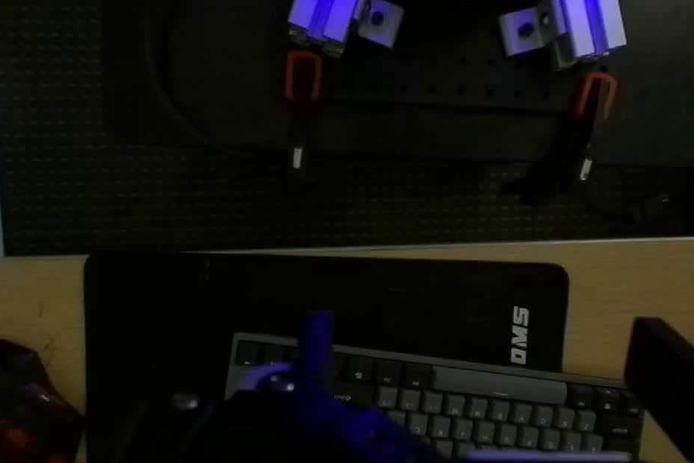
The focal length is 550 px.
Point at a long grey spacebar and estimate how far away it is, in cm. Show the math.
Pixel: (500, 384)
Edge pixels: (433, 377), (566, 393)
Span in pixels = √((566 − 433)² + (393 − 377)²) = 134 px
True span ≈ 11.4 cm
Distance from the camera = focal length × true span ÷ span in pixels = 550 × 11.4 ÷ 134 = 46.8 cm
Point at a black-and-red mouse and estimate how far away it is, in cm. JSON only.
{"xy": [15, 406], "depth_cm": 40.9}
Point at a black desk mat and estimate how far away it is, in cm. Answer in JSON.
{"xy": [368, 295], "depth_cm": 45.6}
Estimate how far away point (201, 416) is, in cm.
10.3
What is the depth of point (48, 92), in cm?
125.3
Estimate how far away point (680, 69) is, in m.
0.505
